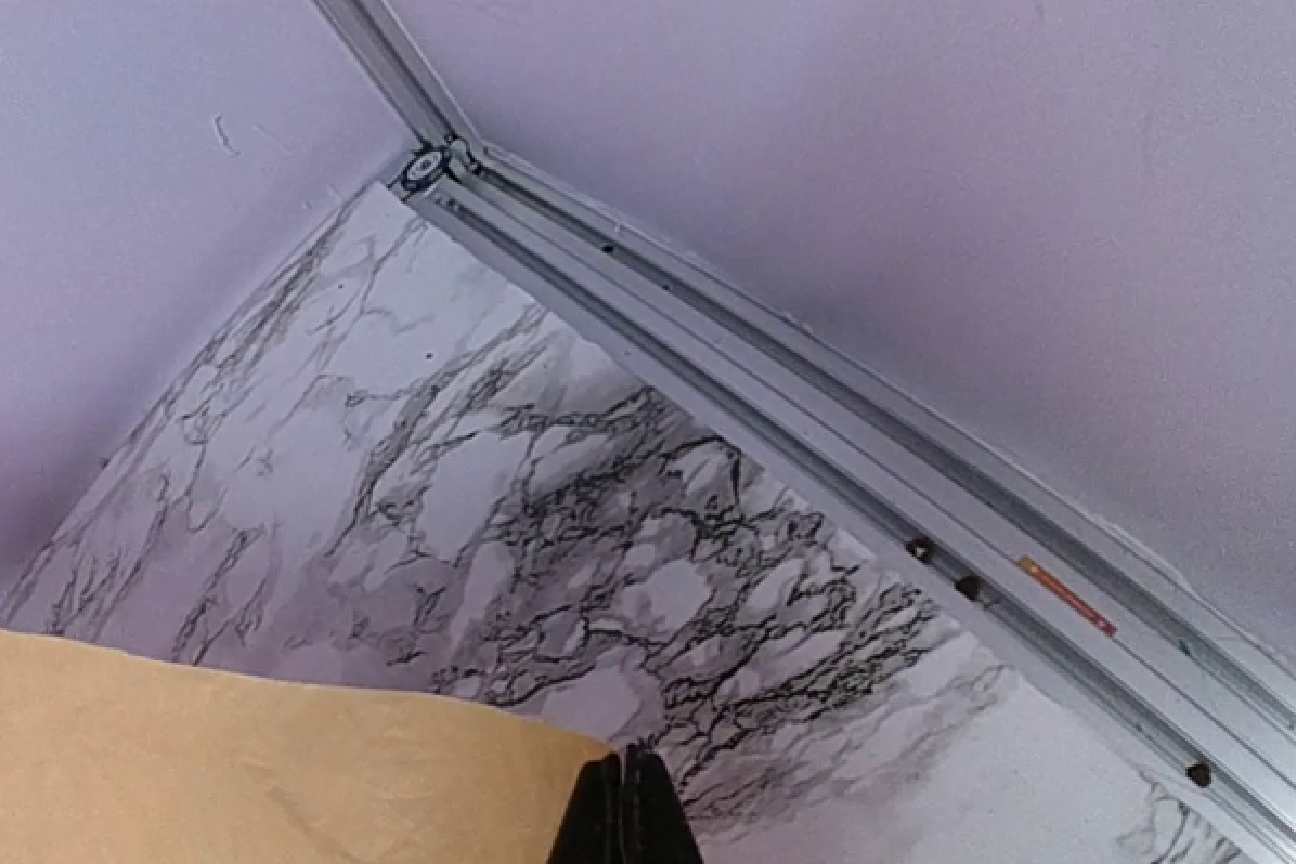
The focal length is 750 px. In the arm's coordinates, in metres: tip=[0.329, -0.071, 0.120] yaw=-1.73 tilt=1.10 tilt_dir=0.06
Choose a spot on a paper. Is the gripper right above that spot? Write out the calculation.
Paper: at (126, 797)
Going straight down, the gripper lands at: (778, 818)
Error right in the image ≈ -0.165 m
Error up in the image ≈ -0.008 m (measured in the arm's xy plane; from this camera angle, the point appears above the landing spot)
Image right, in the arm's axes = (cos(yaw), sin(yaw)) = (cos(-1.73), sin(-1.73)) = (-0.159, -0.987)
Image up, in the arm's axes = (-sin(yaw), cos(yaw)) = (0.987, -0.159)
Move = error right × image right + error up × image up = -0.165 × (-0.159, -0.987) + (-0.008) × (0.987, -0.159) = (0.018, 0.164) m
New position = tip + move = (0.329, -0.071) + (0.018, 0.164) = (0.347, 0.093) m
Length of the move = √(0.018² + 0.164²) = 0.165 m
Lined up (within 0.02 m)? 0.165 ≥ 0.02, so no
